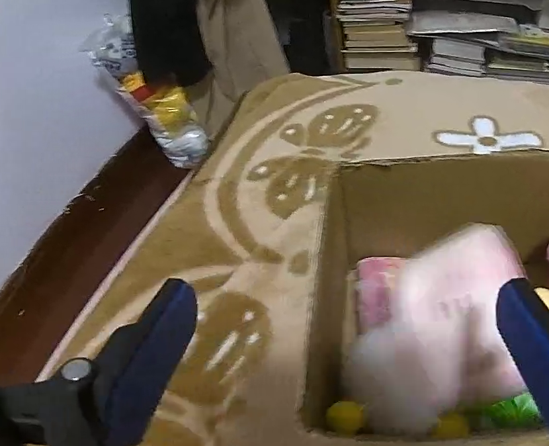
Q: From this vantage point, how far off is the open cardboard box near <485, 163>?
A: 20.1 cm.
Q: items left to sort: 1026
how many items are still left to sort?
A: 1026 items
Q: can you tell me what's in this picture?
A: an open cardboard box holding a blurry pale pink item and some colorful things sits on a tan and brown patterned blanket, with dark gripper fingers in front and stacks of books or papers behind.
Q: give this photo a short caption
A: a gripper reaching toward an open cardboard box on a patterned blanket.
